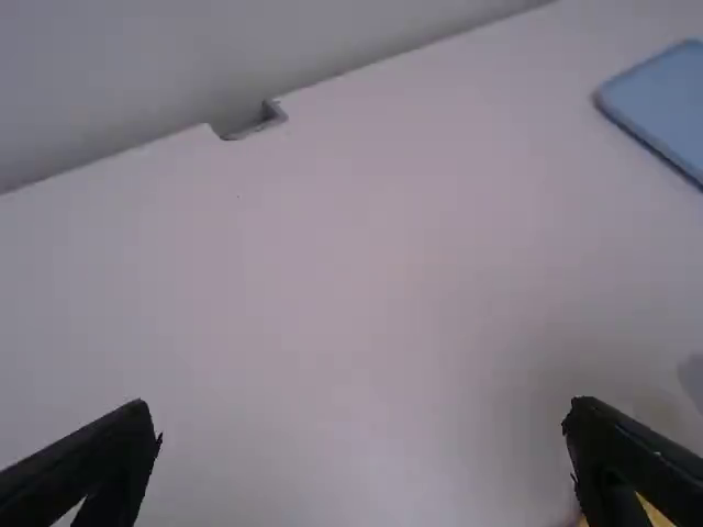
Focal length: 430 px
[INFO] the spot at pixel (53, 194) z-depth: 31.5 centimetres
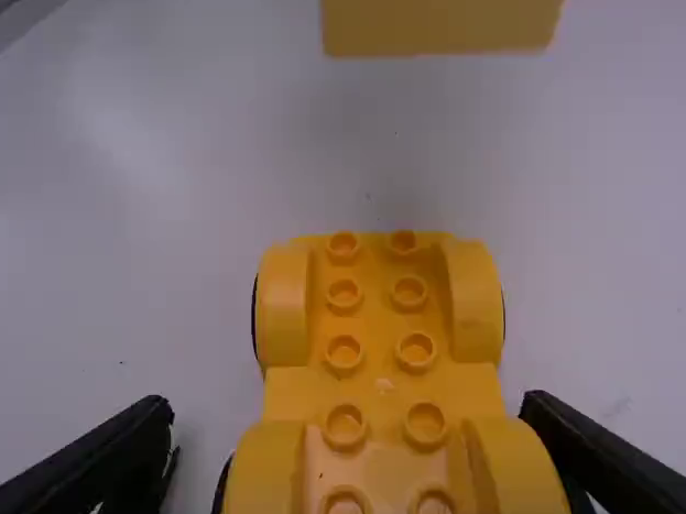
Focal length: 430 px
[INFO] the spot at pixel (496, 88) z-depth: 21.7 centimetres
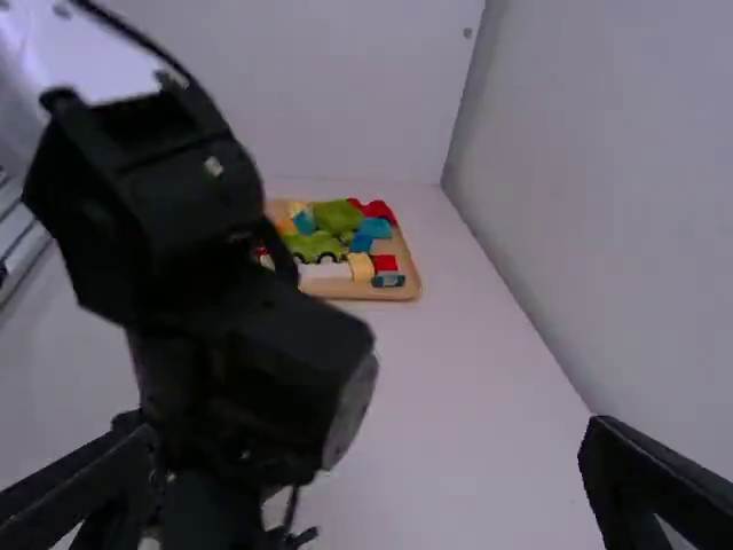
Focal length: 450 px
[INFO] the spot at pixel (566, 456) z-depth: 47.6 centimetres
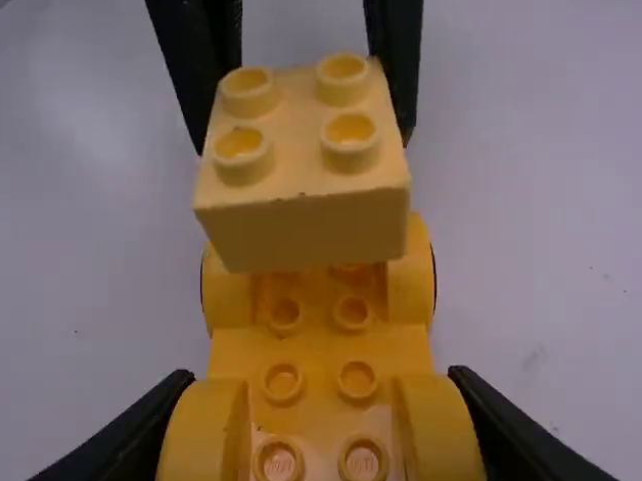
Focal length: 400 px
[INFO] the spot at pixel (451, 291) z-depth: 12.4 centimetres
